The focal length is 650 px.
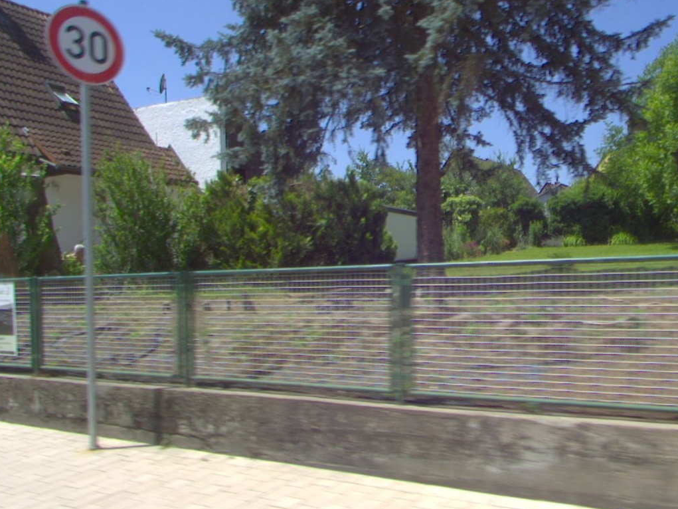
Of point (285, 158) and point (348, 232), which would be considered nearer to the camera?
point (285, 158)

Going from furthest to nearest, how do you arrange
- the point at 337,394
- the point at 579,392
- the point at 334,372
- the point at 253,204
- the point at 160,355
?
the point at 253,204
the point at 160,355
the point at 334,372
the point at 337,394
the point at 579,392

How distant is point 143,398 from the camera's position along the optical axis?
5681 millimetres

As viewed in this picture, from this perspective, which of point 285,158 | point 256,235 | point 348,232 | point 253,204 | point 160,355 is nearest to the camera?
point 160,355

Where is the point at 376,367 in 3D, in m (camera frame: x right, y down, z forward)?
(0.28, 0.79, 4.68)

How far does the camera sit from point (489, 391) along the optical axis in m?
4.28

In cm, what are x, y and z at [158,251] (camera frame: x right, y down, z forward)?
(-364, -4, 1407)

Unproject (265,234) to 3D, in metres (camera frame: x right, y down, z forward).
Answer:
(-1.58, -0.42, 14.92)

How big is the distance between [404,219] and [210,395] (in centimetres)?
2022

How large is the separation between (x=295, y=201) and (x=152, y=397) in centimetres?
1006

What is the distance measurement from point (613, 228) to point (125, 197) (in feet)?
88.6

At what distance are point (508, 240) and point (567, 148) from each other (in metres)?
22.3

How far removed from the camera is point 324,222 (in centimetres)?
1525

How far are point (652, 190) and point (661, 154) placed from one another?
1440 millimetres

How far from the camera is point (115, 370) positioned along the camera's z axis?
6.39m

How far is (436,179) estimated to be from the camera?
12756 millimetres

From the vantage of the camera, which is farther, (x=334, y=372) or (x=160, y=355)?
(x=160, y=355)

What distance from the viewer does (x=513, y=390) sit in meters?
4.26

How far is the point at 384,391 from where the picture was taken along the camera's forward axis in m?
4.36

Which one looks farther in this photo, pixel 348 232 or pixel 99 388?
pixel 348 232

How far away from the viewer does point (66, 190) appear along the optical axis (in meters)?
18.4

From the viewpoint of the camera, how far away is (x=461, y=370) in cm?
471

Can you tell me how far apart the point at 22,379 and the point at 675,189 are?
2388 cm
